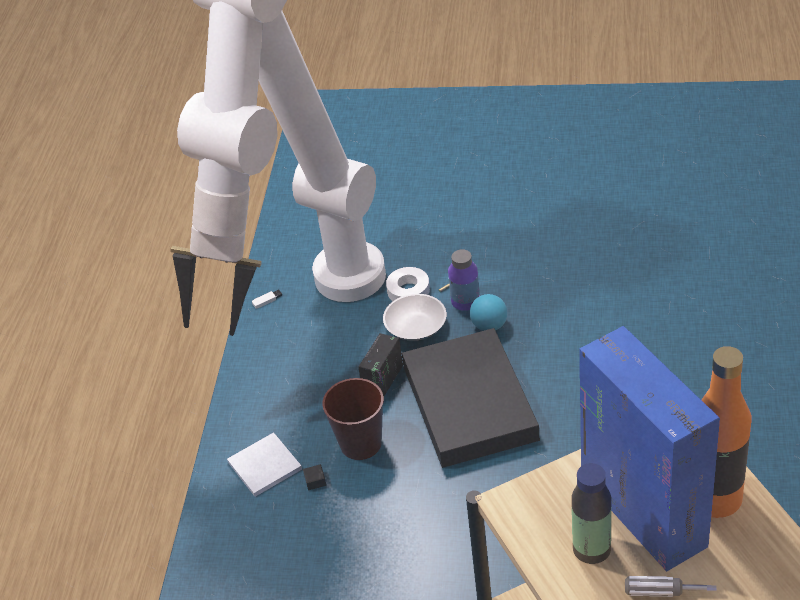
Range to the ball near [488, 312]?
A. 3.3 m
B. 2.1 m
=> B. 2.1 m
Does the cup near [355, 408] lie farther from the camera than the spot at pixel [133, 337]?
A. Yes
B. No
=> B. No
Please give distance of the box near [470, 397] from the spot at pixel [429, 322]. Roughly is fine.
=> 0.2 m
